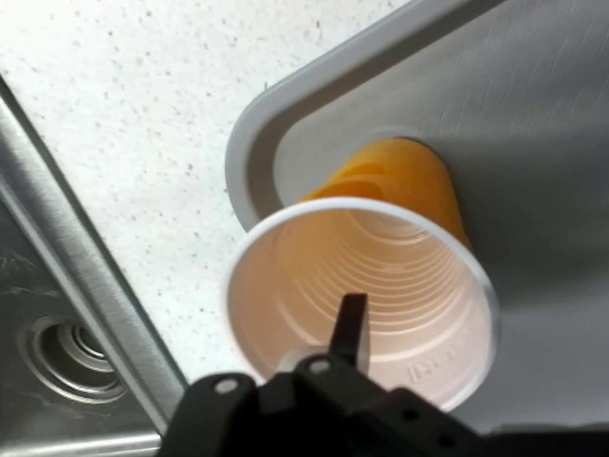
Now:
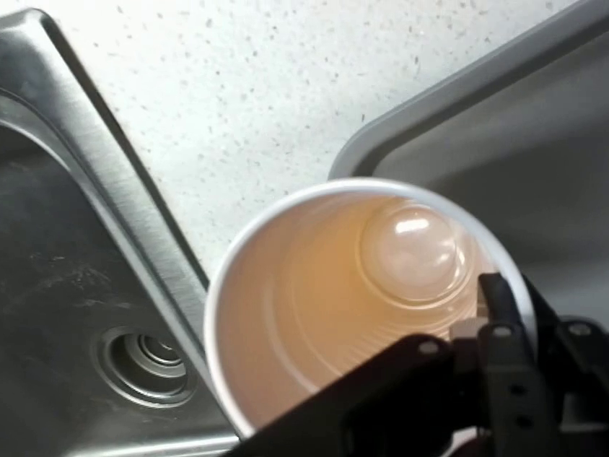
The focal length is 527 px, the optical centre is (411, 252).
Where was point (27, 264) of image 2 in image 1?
out of view
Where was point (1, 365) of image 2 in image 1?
out of view
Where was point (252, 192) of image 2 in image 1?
[155, 164]
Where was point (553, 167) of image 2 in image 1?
[463, 143]
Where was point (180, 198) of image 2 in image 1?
[80, 170]
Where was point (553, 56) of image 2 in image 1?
[456, 23]
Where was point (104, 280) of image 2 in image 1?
[30, 266]
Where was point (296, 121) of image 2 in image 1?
[197, 88]
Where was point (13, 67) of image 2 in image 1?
out of view
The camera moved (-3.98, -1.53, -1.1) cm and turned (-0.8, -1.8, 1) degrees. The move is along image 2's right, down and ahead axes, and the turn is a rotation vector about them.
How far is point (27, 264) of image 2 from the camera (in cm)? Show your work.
Match in image 1: out of view, so can't triangulate
Depth by eye ≈ 50.9 cm
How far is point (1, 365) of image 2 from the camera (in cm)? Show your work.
Match in image 1: out of view, so can't triangulate
Depth by eye ≈ 57.4 cm
